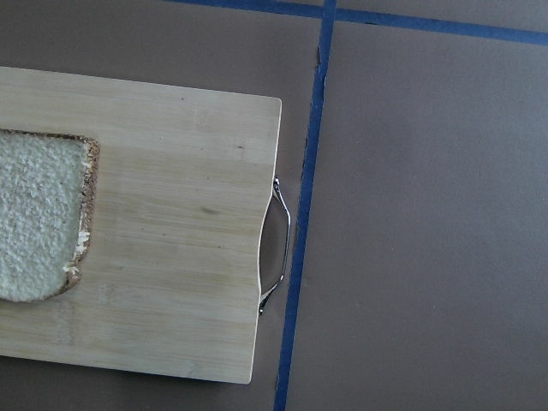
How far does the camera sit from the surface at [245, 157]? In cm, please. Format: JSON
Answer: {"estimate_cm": 33.6}
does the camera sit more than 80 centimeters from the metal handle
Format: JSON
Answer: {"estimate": false}
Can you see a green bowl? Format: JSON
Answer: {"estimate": false}
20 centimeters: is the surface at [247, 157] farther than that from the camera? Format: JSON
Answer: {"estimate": true}
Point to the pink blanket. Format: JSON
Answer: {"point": null}
